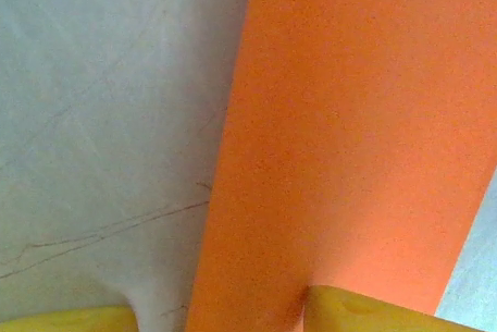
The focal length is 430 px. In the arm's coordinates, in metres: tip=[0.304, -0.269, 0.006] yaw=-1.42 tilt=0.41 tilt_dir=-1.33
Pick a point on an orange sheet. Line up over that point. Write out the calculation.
Orange sheet: at (401, 15)
Spot straight below the gripper: (207, 309)
Gap right in the image: about 0.033 m
Gap up in the image: about 0.061 m
Image right, in the arm's axes = (cos(yaw), sin(yaw)) = (cos(-1.42), sin(-1.42)) = (0.150, -0.989)
Image up, in the arm's axes = (-sin(yaw), cos(yaw)) = (0.989, 0.150)
Move = gap right * image right + gap up * image up = 0.033 * (0.150, -0.989) + 0.061 * (0.989, 0.150) = (0.065, -0.023) m
Goal = tip + move = (0.304, -0.269) + (0.065, -0.023) = (0.369, -0.292) m
Length of the move = sqrt(0.065^2 + (-0.023)^2) = 0.069 m
Lined up before moving (within 0.02 m)? 0.069 >= 0.02, so no
